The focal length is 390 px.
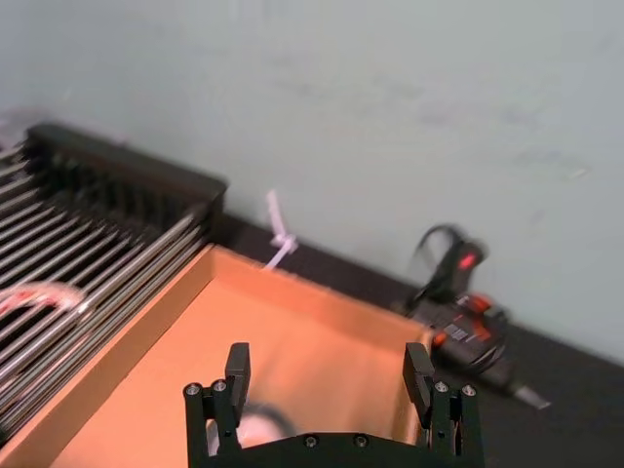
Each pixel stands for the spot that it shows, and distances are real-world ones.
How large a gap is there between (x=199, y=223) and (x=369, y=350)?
0.177 meters

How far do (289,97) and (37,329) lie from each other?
28.0cm

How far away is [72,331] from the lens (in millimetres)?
226

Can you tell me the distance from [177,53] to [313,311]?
0.289m

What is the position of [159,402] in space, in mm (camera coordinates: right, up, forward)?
(-107, -112, 262)

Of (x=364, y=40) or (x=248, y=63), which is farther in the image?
(x=248, y=63)

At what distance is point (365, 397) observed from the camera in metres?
0.287

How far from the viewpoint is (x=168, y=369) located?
0.928ft

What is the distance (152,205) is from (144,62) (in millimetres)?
162

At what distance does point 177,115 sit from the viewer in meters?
0.422

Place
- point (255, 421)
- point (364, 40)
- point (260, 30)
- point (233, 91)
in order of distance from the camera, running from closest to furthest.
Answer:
point (255, 421)
point (364, 40)
point (260, 30)
point (233, 91)

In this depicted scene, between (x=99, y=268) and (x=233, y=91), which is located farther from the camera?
(x=233, y=91)

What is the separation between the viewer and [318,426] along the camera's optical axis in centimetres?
26.5

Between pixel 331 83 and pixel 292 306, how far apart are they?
19.9cm

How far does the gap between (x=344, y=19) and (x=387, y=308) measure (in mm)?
252

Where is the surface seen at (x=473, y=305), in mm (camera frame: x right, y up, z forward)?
(131, -54, 316)

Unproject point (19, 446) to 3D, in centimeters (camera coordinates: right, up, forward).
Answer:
(-15.3, -10.7, 19.8)

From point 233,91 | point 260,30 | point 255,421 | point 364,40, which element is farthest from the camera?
point 233,91

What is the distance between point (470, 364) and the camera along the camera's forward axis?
299 mm

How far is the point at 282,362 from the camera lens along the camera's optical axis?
0.302m

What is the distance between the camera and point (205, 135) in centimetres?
42.1

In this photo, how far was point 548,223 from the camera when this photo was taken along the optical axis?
0.326 m

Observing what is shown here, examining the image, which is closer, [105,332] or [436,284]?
[105,332]
